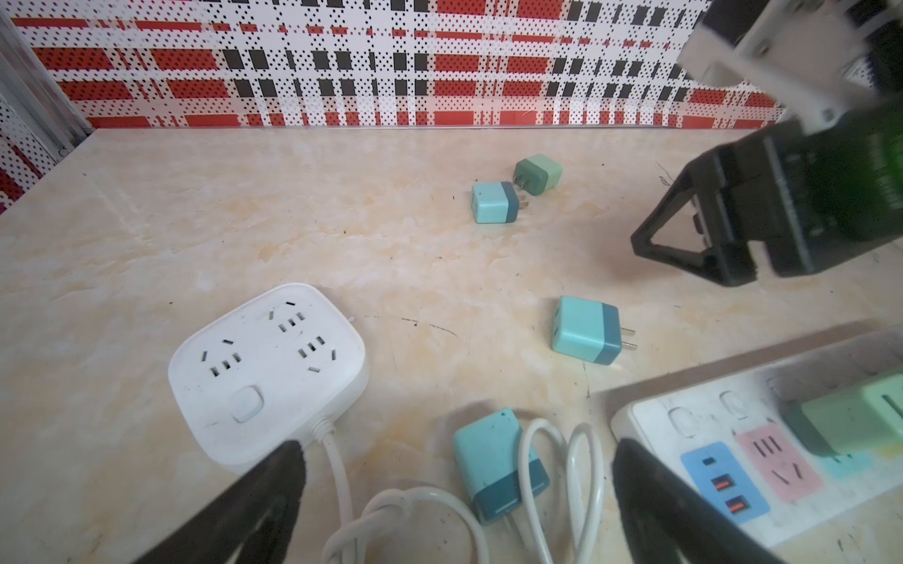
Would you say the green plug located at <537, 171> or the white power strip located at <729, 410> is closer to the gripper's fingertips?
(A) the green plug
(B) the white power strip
B
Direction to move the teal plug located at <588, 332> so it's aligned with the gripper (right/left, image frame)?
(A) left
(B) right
A
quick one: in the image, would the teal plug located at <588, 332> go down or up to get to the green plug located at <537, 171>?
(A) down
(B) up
B
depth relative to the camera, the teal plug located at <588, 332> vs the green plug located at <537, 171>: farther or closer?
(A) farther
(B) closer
B
